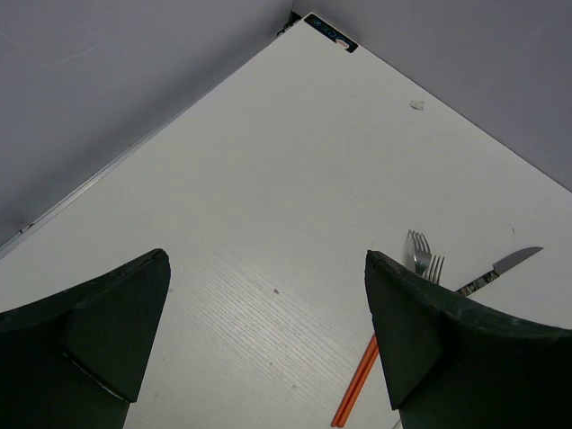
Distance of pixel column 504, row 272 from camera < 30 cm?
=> no
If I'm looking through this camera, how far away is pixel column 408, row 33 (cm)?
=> about 60.8 cm
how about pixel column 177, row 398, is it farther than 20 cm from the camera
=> yes
